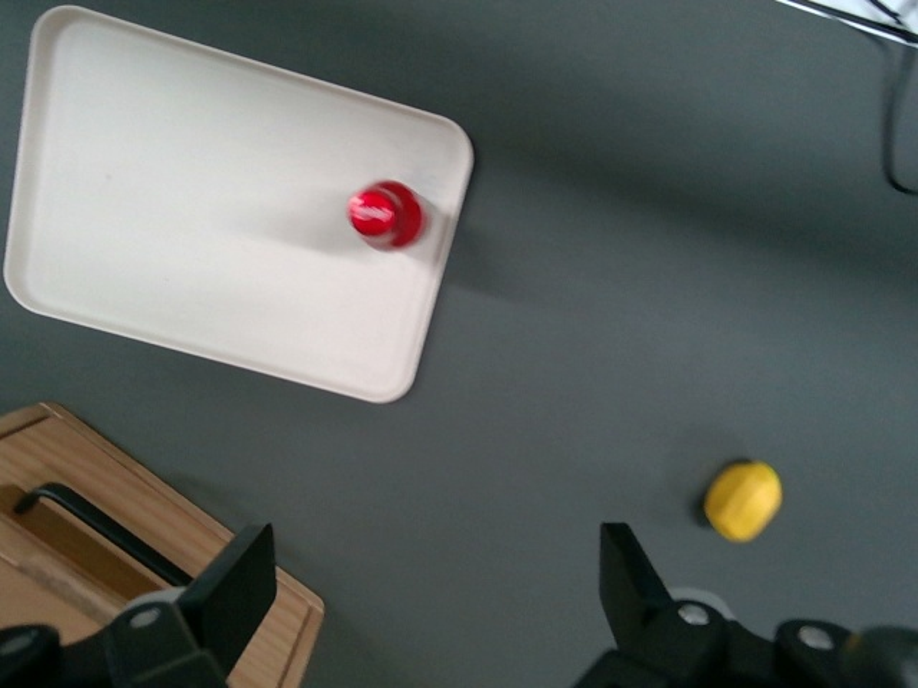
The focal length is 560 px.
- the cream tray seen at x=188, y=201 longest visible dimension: 38.8 centimetres
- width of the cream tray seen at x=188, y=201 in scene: 27.0 centimetres
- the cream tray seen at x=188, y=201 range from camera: 49.5 centimetres
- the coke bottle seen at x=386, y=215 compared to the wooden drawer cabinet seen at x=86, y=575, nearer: the coke bottle
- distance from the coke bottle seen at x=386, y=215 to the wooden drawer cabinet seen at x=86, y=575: 34.6 centimetres
